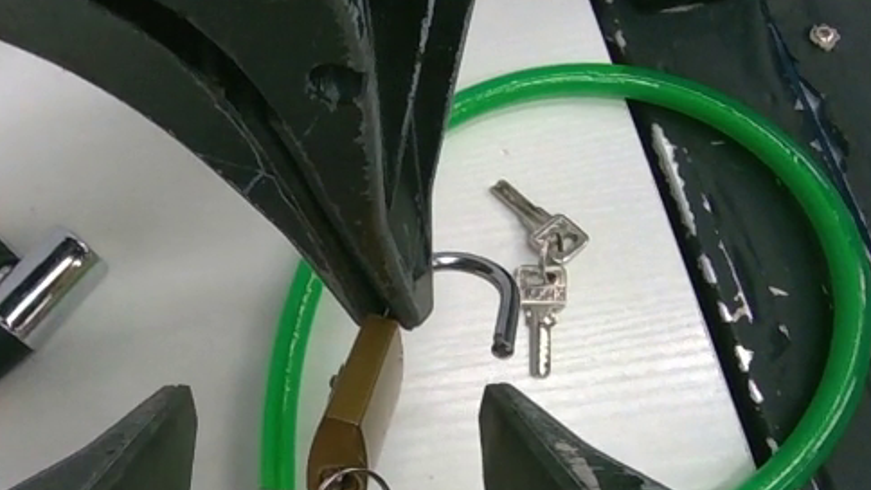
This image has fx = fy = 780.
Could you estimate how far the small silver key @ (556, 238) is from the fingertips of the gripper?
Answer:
Around 16.1 centimeters.
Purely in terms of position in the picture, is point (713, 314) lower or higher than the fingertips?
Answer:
Higher.
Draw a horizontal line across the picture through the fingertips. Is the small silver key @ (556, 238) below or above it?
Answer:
Above.
